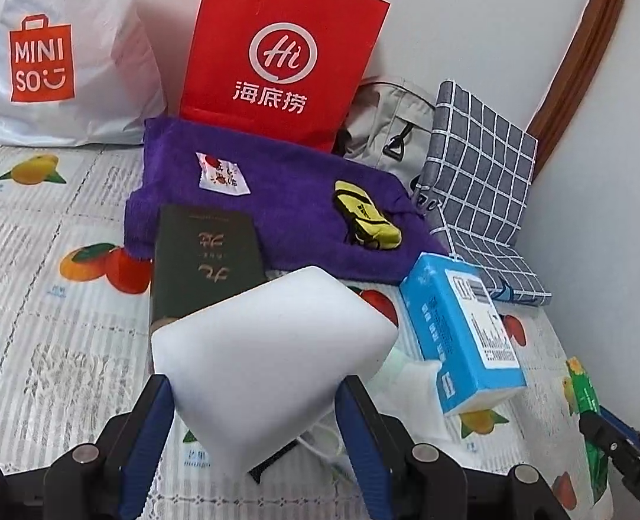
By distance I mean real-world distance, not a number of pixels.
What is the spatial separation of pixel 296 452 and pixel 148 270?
192 millimetres

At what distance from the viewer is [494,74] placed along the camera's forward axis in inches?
23.80

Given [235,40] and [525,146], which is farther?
[525,146]

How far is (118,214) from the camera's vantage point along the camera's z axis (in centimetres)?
31.4

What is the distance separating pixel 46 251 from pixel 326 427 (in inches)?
10.74

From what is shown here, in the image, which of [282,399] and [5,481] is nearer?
[5,481]

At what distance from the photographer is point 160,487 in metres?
0.173

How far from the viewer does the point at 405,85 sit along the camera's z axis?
48.7 cm

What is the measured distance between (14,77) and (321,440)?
464mm

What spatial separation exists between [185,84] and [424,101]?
34.3 cm

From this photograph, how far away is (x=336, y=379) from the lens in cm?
11.3

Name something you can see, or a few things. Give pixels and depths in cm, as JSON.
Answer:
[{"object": "red paper bag", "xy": [278, 64], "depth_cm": 41.3}, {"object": "white foam block", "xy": [272, 353], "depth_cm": 11.5}, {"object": "purple towel", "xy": [278, 200], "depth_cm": 42.8}, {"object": "white Miniso bag", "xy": [65, 34], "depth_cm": 24.1}]

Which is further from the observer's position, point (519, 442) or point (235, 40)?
point (235, 40)

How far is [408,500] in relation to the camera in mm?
64

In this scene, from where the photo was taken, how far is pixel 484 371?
0.285 metres

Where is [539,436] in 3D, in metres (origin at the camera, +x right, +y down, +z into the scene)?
(0.274, 0.197, 0.338)

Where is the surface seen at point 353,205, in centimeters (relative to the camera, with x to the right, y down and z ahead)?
(4.2, -6.6, 44.2)

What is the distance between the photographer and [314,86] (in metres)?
0.445
